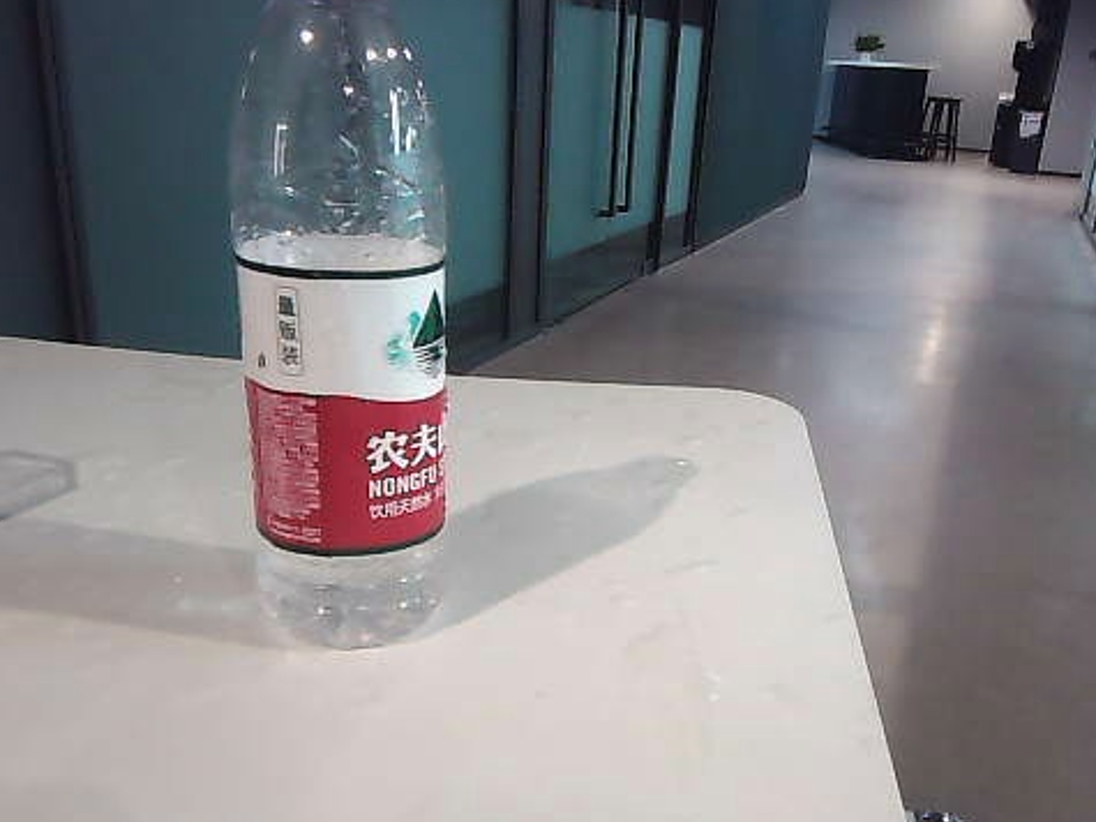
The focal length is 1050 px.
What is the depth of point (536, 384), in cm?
66.3
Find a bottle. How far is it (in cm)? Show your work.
Pixel: (338, 169)
Edges: (238, 286), (444, 286)
Size in the image = 444 - 238 = 206 px
True size ≈ 6.0 cm
Distance = focal length * true size / size in the image = 1050 * 6.0 / 206 = 30.6 cm
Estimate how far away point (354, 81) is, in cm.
29.8
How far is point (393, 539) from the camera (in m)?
0.342
